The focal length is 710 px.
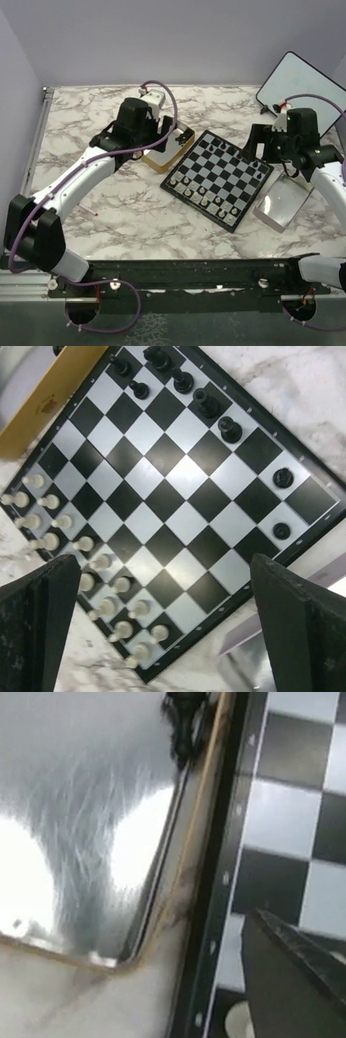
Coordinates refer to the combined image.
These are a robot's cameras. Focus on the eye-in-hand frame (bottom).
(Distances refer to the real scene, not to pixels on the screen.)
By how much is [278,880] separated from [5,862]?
0.410ft

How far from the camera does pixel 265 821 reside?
1.073 feet

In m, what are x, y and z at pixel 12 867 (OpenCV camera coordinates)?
(-0.075, 0.001, 0.324)

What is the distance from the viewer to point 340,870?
33.0cm

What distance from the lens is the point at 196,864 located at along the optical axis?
338 millimetres

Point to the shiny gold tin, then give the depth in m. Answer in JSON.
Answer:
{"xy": [39, 797], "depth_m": 0.328}

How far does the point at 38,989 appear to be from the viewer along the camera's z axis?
0.324 m

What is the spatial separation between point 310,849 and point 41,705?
0.467ft

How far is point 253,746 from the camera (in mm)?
329

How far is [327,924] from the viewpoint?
1.074ft

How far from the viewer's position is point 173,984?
332 mm

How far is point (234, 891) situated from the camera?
32.3 cm

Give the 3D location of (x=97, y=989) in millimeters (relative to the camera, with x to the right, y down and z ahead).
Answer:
(-36, 58, 328)
